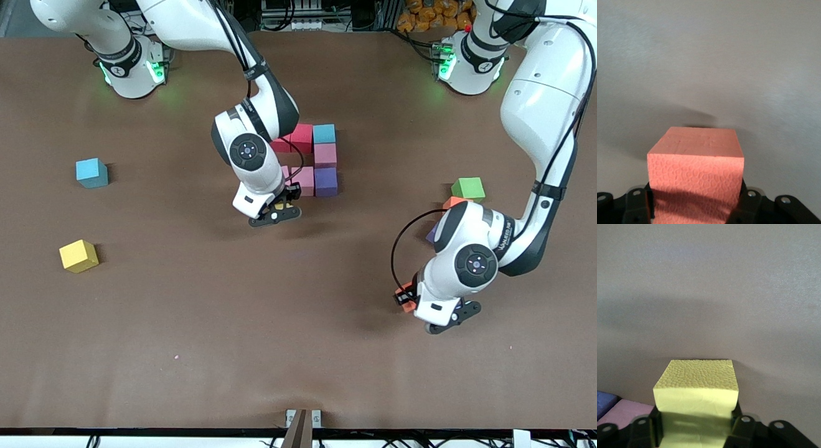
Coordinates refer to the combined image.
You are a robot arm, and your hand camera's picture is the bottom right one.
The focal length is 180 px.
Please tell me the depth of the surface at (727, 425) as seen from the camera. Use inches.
Roughly 5 inches from the viewpoint.
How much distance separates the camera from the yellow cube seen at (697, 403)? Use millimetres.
The camera is 126 millimetres from the yellow cube seen at (697, 403).
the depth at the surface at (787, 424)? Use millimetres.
Close to 106 millimetres.
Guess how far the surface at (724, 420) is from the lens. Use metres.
The surface at (724, 420) sits about 0.13 metres away.
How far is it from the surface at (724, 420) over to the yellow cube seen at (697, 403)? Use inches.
Just about 1 inch.
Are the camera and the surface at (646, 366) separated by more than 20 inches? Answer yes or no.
no
